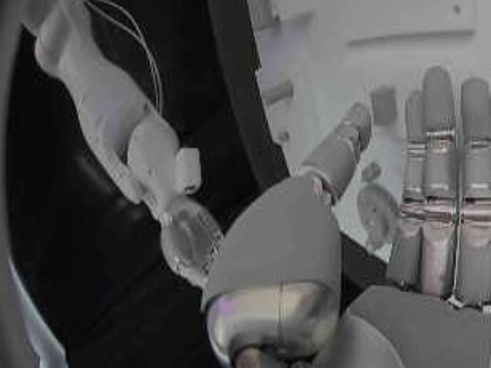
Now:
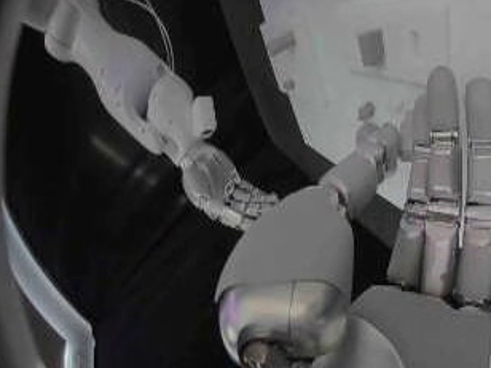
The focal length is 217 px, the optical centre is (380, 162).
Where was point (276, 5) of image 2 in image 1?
[274, 51]
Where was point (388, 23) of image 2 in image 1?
[402, 79]
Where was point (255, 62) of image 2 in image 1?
[248, 109]
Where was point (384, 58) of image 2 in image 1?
[396, 117]
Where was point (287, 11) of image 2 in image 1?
[286, 59]
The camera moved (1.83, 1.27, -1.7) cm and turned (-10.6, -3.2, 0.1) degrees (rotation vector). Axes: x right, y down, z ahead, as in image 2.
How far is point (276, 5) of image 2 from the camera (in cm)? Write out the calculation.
Match in image 1: (274, 51)
Lens distortion: too large to triangulate
Depth by eye ≈ 26.1 cm
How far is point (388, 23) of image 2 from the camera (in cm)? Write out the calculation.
Match in image 1: (402, 79)
Lens distortion: too large to triangulate
Depth by eye ≈ 16.2 cm
